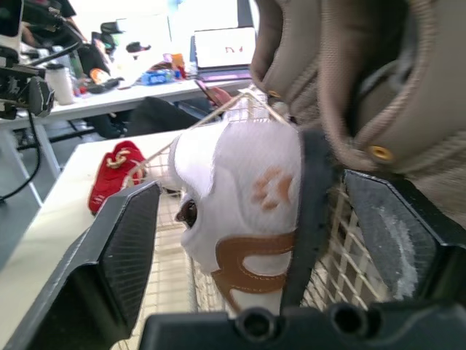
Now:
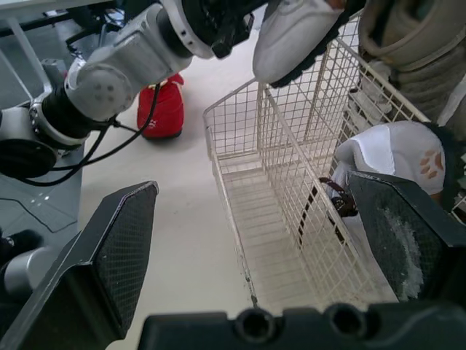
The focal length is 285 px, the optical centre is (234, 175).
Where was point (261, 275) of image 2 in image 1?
out of view
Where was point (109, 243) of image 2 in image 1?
on the gripper
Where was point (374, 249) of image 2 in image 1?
on the gripper
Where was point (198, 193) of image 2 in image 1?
hidden
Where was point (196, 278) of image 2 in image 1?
out of view
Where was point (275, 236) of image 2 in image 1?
hidden
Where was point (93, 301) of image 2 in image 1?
on the gripper
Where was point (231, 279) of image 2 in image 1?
out of view
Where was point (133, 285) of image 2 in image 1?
on the gripper
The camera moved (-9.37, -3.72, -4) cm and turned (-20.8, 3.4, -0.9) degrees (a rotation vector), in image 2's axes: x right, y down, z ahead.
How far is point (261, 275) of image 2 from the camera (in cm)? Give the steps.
Same point in image 1: out of view, so can't triangulate
Estimated depth ≈ 30.4 cm
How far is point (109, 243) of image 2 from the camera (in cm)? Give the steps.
Same point in image 1: it moves with the camera, so can't triangulate
Estimated depth ≈ 6.5 cm
